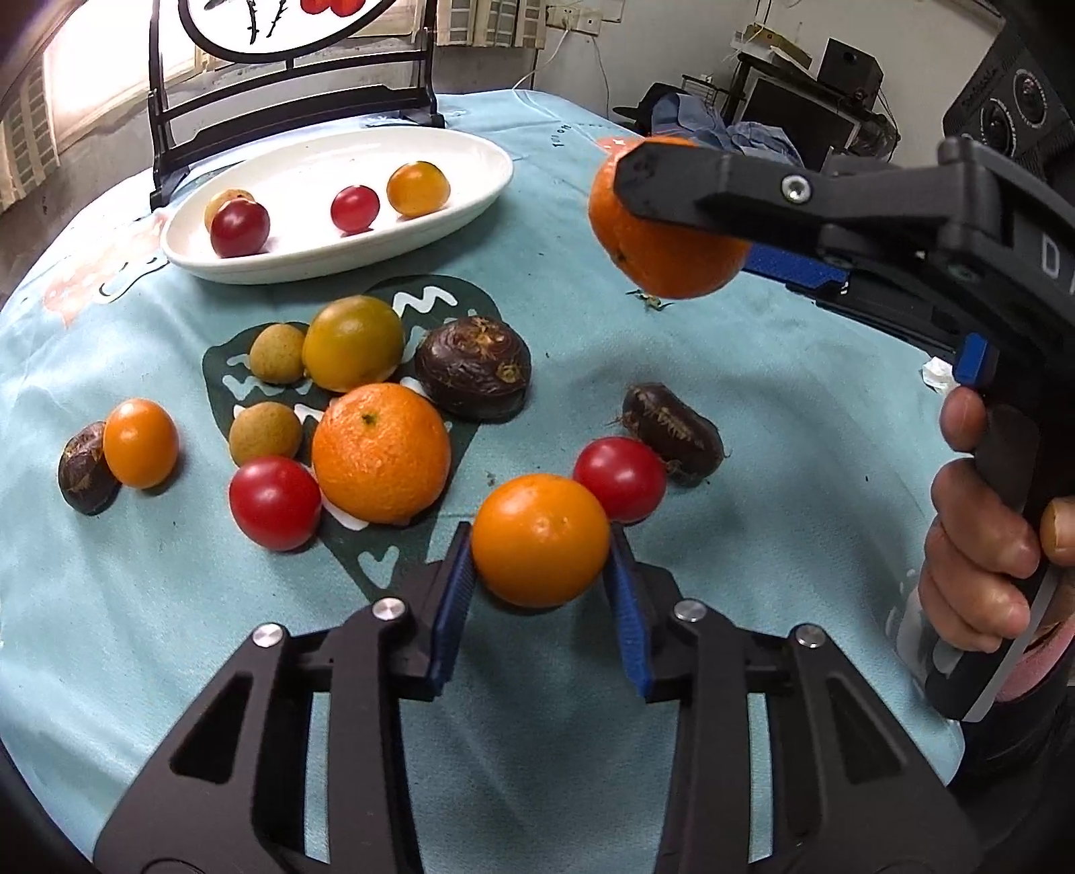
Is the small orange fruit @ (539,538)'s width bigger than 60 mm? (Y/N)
N
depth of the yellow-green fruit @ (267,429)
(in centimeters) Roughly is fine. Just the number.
12
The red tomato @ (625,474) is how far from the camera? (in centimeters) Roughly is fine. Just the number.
13
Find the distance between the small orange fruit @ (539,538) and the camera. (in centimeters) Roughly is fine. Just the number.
10
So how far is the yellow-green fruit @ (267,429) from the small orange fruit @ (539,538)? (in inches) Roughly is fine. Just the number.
4
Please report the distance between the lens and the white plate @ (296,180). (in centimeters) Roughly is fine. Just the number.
27
